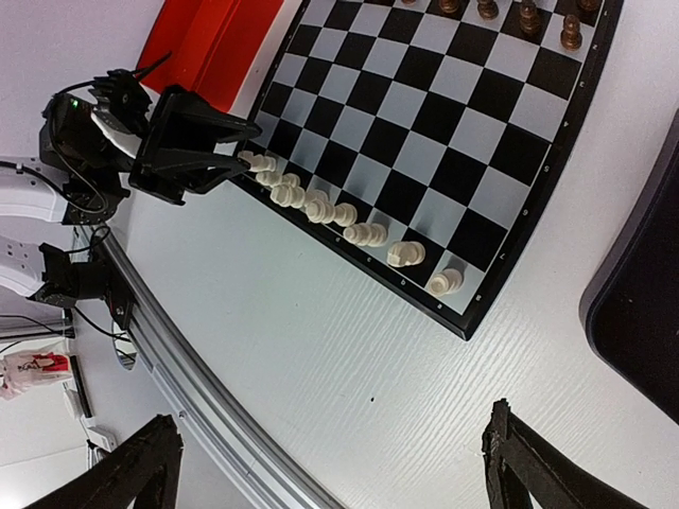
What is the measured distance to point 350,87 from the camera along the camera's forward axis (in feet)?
0.909

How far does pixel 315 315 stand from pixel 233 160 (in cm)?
14.9

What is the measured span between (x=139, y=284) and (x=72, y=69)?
0.392 metres

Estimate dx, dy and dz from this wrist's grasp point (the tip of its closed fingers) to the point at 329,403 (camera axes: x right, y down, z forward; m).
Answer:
(-0.002, 0.082, 0.219)

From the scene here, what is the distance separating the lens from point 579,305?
19.8 centimetres

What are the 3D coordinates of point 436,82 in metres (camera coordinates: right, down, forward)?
(0.076, -0.125, 0.237)

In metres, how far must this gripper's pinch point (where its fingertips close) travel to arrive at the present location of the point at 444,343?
0.182

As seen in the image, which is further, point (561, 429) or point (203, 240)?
point (203, 240)

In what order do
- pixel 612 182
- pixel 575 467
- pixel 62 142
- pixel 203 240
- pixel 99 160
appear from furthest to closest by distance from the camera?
1. pixel 203 240
2. pixel 99 160
3. pixel 62 142
4. pixel 612 182
5. pixel 575 467

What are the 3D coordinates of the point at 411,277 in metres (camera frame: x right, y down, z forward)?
(0.056, 0.016, 0.253)

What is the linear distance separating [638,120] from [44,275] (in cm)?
67.0

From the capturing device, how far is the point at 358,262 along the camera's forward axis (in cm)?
27.8

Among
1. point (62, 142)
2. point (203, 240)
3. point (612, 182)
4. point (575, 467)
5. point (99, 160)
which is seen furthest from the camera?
point (203, 240)

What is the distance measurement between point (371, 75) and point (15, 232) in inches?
28.05

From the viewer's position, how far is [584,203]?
7.81 inches

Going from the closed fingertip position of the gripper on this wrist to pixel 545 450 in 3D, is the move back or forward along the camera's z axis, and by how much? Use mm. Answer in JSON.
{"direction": "back", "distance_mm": 26}

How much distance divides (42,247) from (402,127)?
0.516m

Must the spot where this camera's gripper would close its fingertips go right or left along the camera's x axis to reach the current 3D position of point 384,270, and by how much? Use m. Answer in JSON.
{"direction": "right", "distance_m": 0.039}

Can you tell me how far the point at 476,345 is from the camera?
0.791ft

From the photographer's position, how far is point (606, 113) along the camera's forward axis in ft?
0.605

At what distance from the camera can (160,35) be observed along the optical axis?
416 mm

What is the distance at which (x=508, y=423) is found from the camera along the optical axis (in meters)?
0.081

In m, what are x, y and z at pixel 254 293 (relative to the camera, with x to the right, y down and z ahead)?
(-0.078, 0.038, 0.362)

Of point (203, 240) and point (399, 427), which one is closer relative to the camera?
point (399, 427)

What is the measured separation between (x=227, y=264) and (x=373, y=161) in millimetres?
201

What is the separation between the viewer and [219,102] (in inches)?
14.45

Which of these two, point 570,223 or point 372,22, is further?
point 372,22
